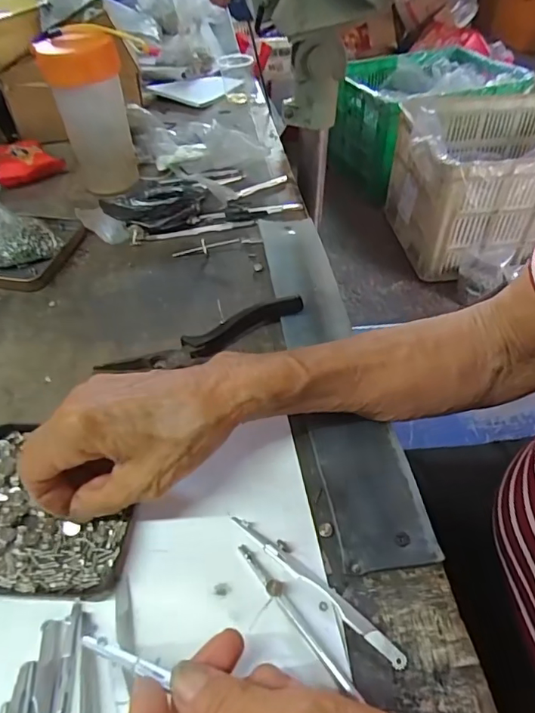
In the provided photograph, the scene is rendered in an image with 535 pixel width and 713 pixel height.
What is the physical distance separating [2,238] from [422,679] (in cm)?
45.2

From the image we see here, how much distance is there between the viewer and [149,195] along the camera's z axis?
1.526ft

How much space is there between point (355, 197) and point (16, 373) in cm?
151.7

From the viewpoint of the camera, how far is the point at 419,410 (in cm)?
30.6

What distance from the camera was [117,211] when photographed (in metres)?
0.464

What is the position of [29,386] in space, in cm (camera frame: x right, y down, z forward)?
(-16.4, 2.1, 34.5)

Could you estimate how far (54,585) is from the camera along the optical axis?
0.244 m

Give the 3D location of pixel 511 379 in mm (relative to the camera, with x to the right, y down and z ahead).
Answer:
(157, 15, 321)

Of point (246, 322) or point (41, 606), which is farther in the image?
point (246, 322)

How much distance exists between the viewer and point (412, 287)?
1.527 m

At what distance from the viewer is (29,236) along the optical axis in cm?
44.2

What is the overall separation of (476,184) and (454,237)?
0.164m

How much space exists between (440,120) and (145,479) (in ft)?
5.358

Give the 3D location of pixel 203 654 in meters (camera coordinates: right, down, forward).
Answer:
(-0.025, 0.118, 0.198)

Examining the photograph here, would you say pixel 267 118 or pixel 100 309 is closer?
pixel 100 309

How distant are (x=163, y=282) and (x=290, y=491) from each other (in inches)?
9.09

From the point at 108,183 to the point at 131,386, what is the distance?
0.386 meters

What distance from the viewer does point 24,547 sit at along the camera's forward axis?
0.258m

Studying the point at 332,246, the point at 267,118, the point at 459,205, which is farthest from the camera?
the point at 332,246

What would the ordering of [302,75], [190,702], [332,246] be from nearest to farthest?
[190,702]
[302,75]
[332,246]

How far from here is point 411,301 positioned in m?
1.486

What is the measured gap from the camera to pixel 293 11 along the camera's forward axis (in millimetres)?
472

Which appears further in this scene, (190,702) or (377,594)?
(377,594)
